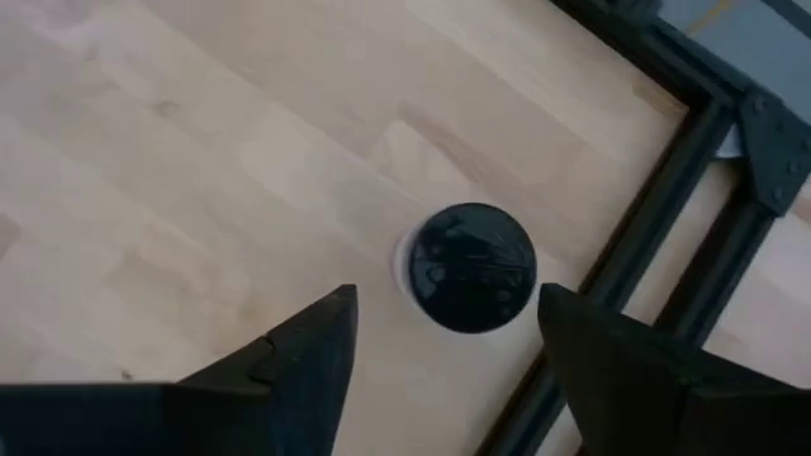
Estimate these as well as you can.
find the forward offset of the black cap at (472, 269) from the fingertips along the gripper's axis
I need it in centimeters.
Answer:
Moving straight along its axis, the tool tip reaches the level of the black cap at (472, 269) after 3.1 cm.
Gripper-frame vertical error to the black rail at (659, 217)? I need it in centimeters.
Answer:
The up/down offset of the black rail at (659, 217) from the tool axis, in the gripper's own frame, is 2.6 cm down.
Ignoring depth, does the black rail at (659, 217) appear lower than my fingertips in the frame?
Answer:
No.
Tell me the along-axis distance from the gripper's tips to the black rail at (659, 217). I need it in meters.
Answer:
Measured along the approach axis, the fingertips are short of the black rail at (659, 217) by 0.145 m.
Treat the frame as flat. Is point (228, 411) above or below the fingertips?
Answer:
Point (228, 411) appears below the fingertips in the frame.
